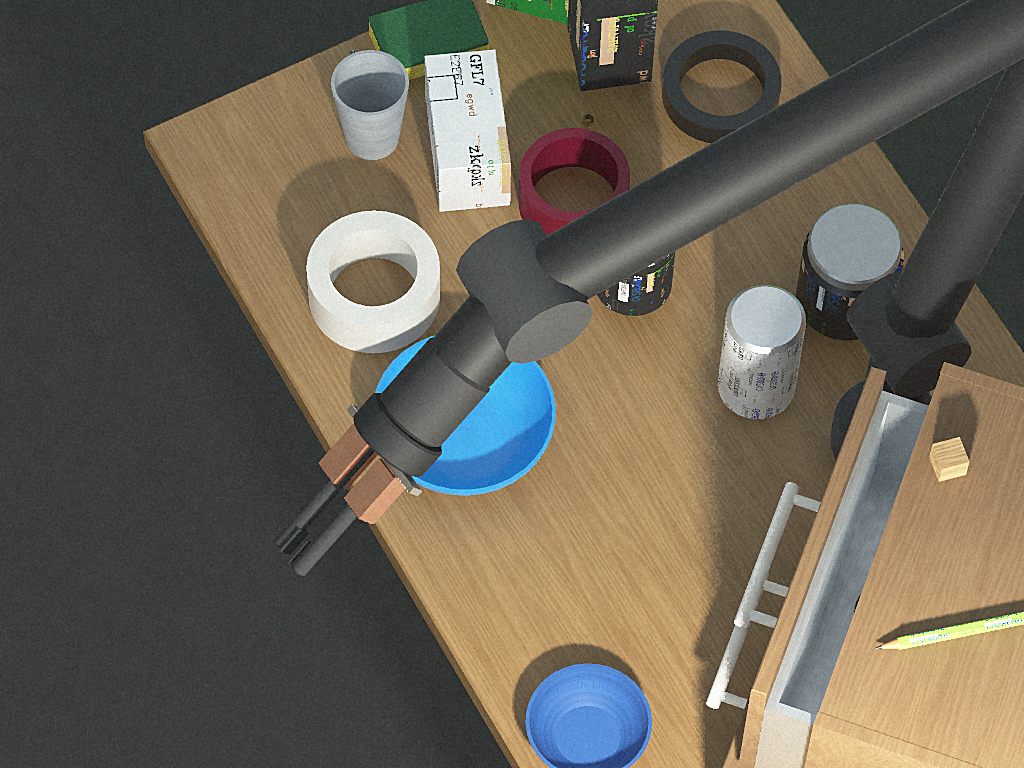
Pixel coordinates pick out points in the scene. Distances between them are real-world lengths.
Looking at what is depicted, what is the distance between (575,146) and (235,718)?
40.08 inches

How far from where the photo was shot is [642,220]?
261.2 cm

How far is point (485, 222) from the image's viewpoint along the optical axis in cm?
320.3

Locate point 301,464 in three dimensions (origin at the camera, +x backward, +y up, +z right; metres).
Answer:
(-4.116, -0.090, -0.236)

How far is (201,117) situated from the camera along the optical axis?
325.1cm

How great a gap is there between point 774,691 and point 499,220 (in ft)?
2.216

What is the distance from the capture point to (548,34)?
3298 mm

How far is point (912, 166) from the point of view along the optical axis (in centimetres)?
431.4

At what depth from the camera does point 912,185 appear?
4.301 meters

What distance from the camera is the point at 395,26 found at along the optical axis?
3.268 meters

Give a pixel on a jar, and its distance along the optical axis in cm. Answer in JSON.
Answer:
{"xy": [845, 264], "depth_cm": 307.2}

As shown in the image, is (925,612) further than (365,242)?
No

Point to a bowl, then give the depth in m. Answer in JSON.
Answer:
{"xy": [588, 718], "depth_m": 2.975}

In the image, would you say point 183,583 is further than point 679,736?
Yes

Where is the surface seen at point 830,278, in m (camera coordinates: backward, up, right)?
(-3.071, 0.088, 0.267)

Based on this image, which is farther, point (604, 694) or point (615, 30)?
point (615, 30)

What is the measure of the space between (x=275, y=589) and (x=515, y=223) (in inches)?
57.59

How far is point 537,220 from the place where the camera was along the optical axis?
10.398 feet

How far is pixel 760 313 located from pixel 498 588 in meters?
0.314
